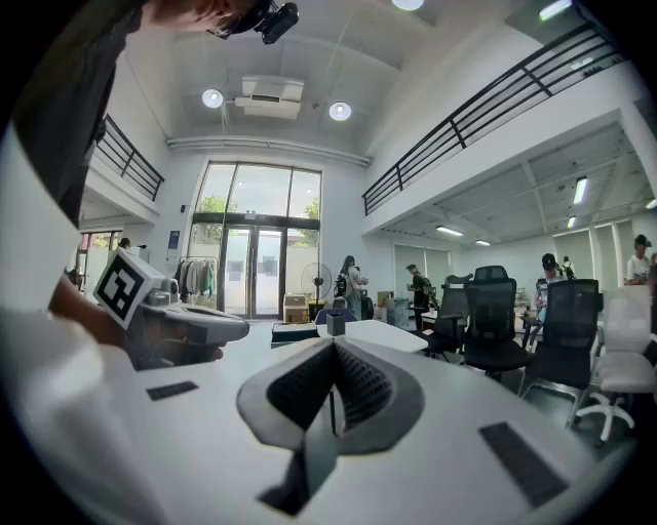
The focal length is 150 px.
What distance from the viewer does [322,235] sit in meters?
4.388

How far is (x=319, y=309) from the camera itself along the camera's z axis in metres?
3.598

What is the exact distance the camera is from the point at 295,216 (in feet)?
14.578

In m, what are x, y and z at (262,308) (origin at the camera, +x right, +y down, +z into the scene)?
(-1.948, 1.303, 3.828)

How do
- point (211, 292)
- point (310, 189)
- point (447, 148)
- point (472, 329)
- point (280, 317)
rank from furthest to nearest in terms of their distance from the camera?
1. point (310, 189)
2. point (280, 317)
3. point (211, 292)
4. point (447, 148)
5. point (472, 329)

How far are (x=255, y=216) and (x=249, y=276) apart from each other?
1.663 metres

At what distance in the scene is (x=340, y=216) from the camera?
4655 mm

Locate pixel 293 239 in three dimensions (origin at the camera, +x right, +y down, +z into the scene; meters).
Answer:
(-1.202, -0.590, 4.345)

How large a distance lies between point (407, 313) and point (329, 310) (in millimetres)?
3767

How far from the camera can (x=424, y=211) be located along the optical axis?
3.015m

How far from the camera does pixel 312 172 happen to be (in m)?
4.846

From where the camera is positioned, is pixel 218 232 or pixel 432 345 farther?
pixel 218 232

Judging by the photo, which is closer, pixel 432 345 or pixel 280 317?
pixel 432 345

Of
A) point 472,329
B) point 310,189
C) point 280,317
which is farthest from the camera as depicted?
point 310,189

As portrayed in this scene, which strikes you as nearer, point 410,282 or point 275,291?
point 275,291

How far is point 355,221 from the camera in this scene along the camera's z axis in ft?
15.782

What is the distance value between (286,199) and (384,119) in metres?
3.809

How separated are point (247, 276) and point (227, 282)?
587 millimetres

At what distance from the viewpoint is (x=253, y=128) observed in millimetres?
3597

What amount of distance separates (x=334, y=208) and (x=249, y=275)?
3.113m

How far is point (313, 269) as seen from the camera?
359.7 centimetres

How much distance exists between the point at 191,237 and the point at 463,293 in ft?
19.161

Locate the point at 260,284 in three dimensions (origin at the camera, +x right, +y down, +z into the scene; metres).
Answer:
(-2.002, 0.667, 3.884)
